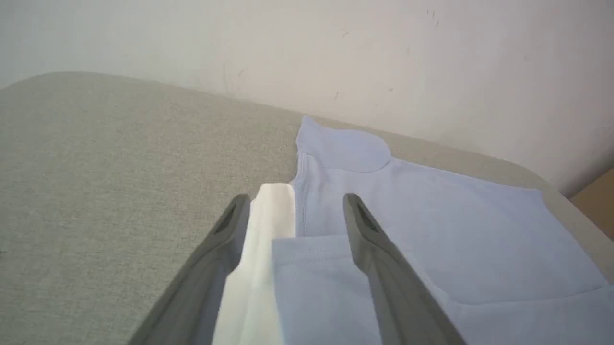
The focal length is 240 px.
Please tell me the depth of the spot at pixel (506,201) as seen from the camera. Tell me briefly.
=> 34.0 cm from the camera.
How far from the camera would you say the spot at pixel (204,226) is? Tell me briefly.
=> 20.2 cm, roughly.
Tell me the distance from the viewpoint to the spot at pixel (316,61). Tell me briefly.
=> The camera is 52.9 cm from the spot at pixel (316,61).
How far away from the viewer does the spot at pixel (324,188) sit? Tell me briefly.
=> Around 26.8 cm.
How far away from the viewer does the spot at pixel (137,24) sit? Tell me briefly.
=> It's roughly 47.1 cm from the lens.
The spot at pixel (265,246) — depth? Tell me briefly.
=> Approximately 19.6 cm.
